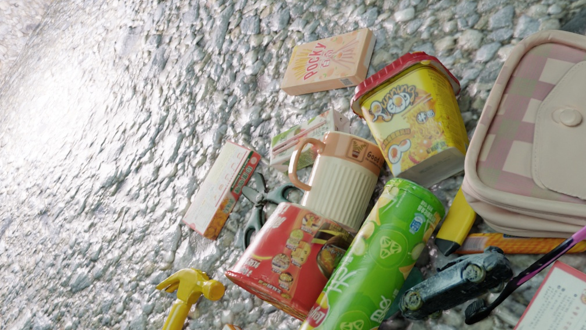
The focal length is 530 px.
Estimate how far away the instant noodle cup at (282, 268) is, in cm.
63.1
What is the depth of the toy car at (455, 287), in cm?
53.5
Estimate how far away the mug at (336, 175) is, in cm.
66.2
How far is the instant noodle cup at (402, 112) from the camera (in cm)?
62.0
